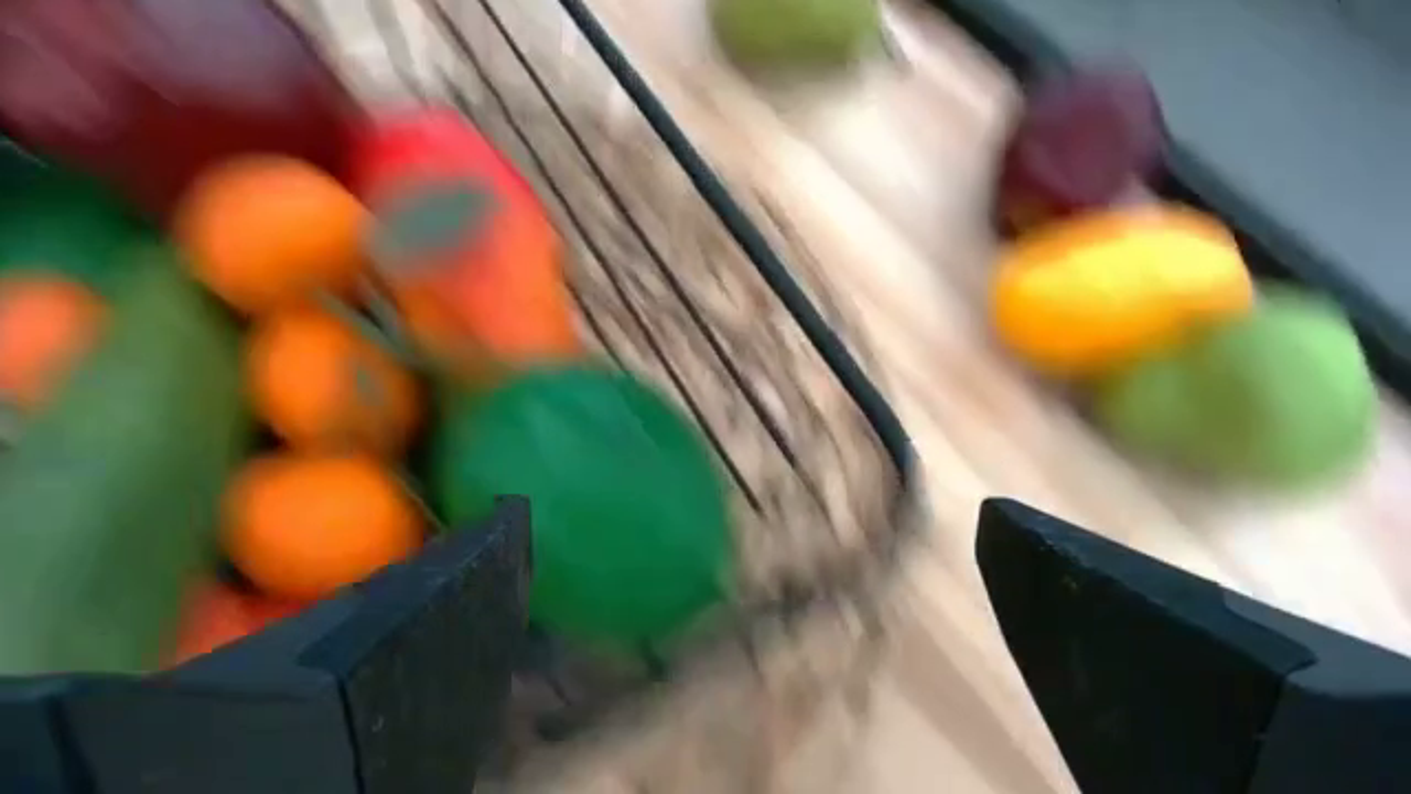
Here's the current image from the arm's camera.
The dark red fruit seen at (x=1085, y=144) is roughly seven centimetres across.
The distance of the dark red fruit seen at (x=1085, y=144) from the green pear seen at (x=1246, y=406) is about twelve centimetres.
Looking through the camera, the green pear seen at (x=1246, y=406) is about twenty-five centimetres away.
